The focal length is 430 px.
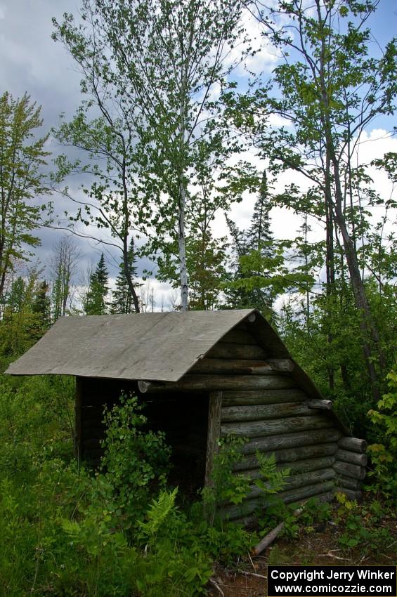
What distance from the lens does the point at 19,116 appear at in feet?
71.2

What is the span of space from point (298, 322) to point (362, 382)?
1.76 metres

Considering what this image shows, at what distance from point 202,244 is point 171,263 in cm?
576

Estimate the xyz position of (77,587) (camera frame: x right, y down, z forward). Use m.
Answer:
(-1.08, 2.58, 3.88)

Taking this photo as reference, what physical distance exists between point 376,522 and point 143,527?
382cm

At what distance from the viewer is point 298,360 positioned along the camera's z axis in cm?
955

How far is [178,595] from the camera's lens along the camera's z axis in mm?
3988

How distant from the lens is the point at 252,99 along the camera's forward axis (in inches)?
390

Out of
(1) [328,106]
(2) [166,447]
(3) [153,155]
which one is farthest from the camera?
(3) [153,155]

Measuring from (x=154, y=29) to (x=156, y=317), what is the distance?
12562 millimetres

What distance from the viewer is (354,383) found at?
29.3ft

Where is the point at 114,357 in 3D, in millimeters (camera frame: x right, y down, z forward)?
(-1202, 836, 6184)

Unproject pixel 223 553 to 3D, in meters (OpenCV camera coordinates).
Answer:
(0.29, 3.03, 5.17)

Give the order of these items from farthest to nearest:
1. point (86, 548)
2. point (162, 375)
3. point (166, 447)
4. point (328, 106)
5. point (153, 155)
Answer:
point (153, 155) → point (328, 106) → point (166, 447) → point (162, 375) → point (86, 548)

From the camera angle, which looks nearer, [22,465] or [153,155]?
[22,465]

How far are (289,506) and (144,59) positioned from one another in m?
14.8

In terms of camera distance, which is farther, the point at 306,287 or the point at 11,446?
the point at 306,287

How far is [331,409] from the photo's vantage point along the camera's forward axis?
7117 millimetres

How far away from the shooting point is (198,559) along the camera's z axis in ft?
15.2

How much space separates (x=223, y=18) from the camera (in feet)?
50.2

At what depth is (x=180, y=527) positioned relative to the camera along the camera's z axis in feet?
16.5

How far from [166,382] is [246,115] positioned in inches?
293

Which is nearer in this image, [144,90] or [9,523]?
[9,523]
